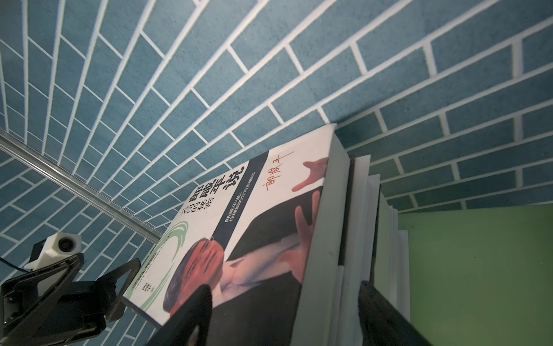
### Could you work out the distance between the portrait book at pixel [239, 239] and point [471, 53]? Measure in m.
0.286

### If I'm looking through this camera, how far away is the portrait book at pixel [239, 239]? Measure in m.
0.151

### Report the depth value at point [185, 110]. Measure in m.
0.333

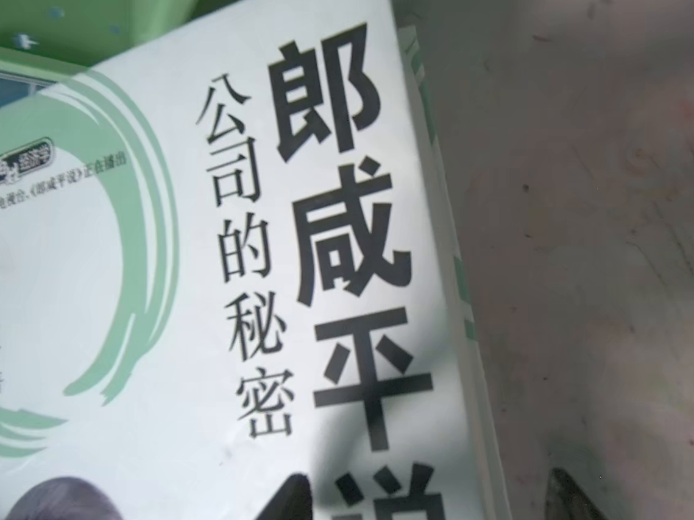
### Could you work out the distance between point [609, 77] and the cover at pixel [206, 255]? Measure in m.
0.150

### If I'm looking through this camera, how far away is the cover at pixel [206, 255]? Measure in m.
0.123

### Report the depth value at point [129, 148]. Measure in m.
0.136

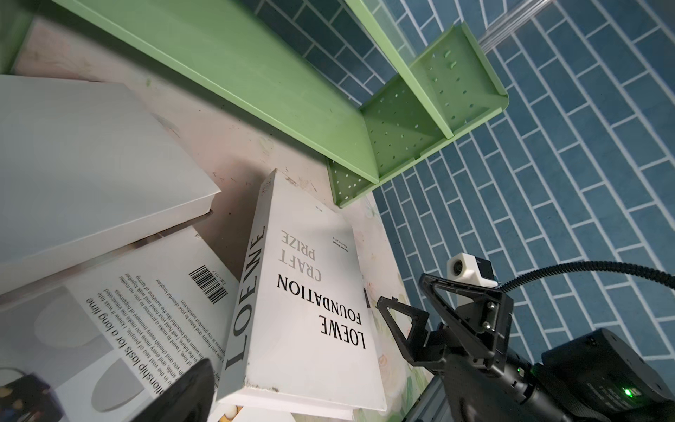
### Could you work out the distance between point [51, 172] and point [448, 238]? Measure in m.
0.754

### If I'm looking through this camera, how far away is the LOEWE book at pixel [310, 310]? Measure in m.
0.250

### Report the depth value at the barcode-backed book at pixel [146, 292]. Measure in m.
0.209

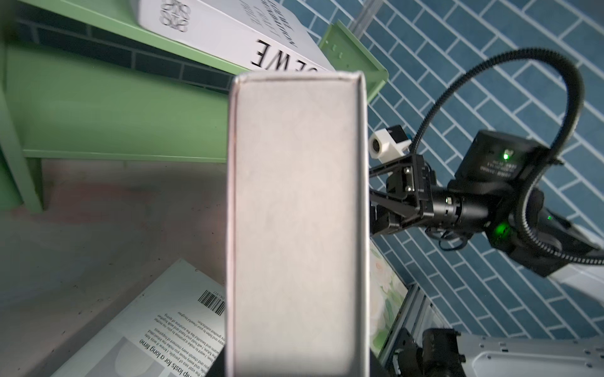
### Could you work out the distance between point [427, 150] and the white book at pixel [294, 212]? Measure in m.
0.724

### If I'm looking through this camera, how far away is point [435, 206]? Measure in m.
0.250

### Report the depth value at the white book at pixel [294, 212]. Measure in m.
0.058

